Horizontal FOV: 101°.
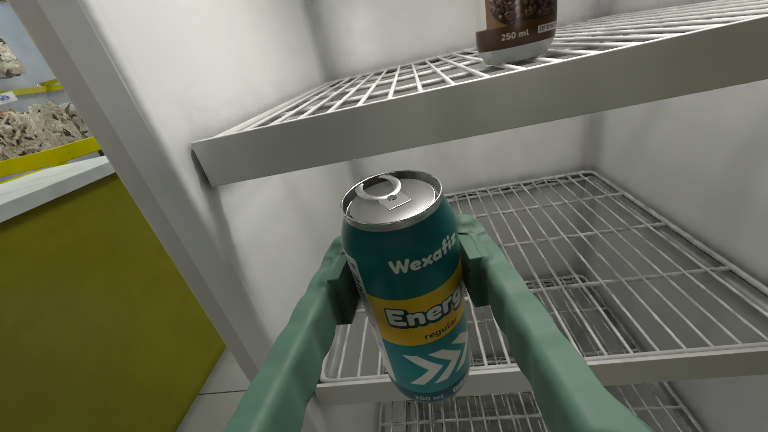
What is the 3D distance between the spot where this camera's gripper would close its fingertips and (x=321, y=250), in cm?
23.2

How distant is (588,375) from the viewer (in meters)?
0.076

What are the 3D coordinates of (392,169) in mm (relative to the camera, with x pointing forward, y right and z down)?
(605, 16, -88)

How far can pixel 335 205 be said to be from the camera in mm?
473

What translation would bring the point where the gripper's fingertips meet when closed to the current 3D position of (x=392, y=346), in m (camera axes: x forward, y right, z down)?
(-0.017, -0.008, 0.044)

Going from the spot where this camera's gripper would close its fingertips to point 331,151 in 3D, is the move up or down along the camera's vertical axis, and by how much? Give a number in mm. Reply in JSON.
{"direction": "up", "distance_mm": 59}

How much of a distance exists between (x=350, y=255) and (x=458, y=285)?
0.173ft

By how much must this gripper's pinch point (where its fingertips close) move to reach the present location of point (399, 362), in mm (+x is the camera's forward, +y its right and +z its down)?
(-11, -4, 55)

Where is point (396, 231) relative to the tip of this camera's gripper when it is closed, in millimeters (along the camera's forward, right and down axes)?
(-54, -8, -15)

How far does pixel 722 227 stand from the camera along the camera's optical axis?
0.336 m

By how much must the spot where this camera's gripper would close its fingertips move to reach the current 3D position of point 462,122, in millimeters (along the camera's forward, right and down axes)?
(5, 32, -73)

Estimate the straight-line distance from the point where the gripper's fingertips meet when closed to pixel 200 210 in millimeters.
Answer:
133

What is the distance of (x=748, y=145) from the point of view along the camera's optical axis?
295 mm

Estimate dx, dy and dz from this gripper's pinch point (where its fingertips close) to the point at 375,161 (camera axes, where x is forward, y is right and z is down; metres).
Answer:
(0.425, -0.028, -0.123)

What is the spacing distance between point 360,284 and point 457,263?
0.044 metres

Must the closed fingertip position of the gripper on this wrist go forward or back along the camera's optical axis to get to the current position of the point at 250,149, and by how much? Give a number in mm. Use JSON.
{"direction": "forward", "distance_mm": 20}

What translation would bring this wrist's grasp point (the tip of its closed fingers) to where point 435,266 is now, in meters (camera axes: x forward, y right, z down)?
(-0.046, 0.008, 0.000)

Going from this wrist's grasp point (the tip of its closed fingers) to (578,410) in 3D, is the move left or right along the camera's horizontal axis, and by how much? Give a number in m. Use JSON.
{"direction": "right", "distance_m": 0.030}

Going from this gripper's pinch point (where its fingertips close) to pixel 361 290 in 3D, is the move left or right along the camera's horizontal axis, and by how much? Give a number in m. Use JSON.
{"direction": "left", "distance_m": 0.023}

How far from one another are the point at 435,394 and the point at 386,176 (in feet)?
0.400
